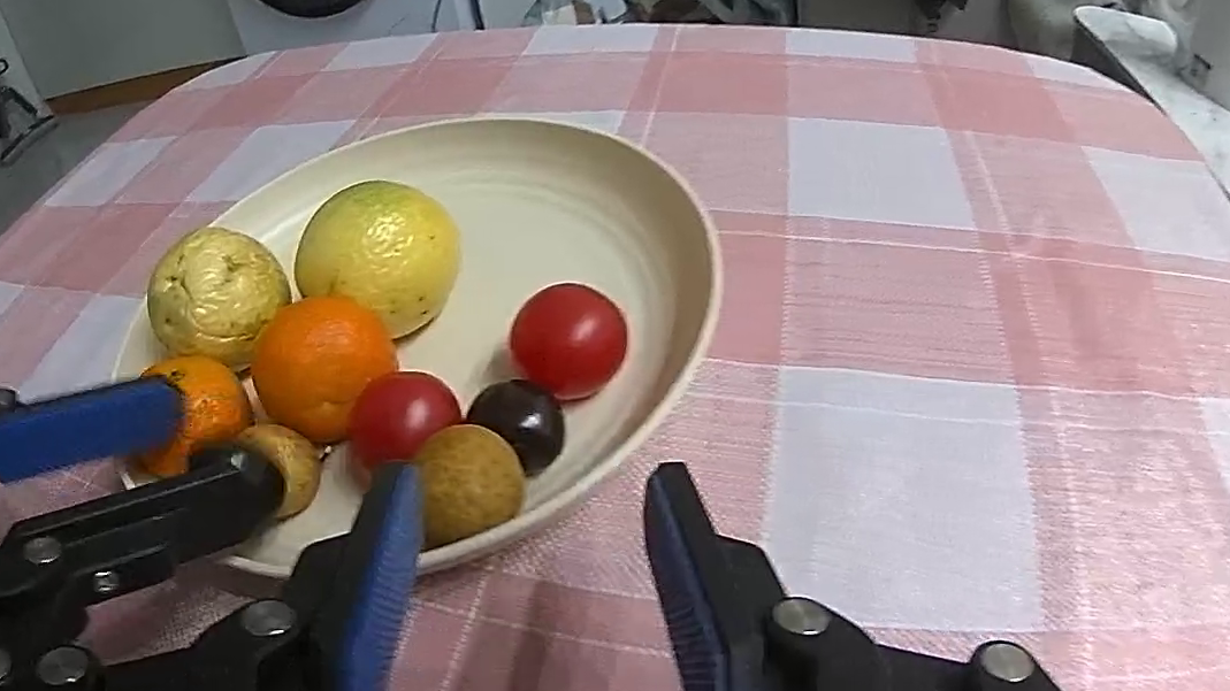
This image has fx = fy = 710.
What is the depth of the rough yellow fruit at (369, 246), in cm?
22.9
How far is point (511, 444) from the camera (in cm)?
17.5
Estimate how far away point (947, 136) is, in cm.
27.4
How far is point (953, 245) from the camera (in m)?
0.224
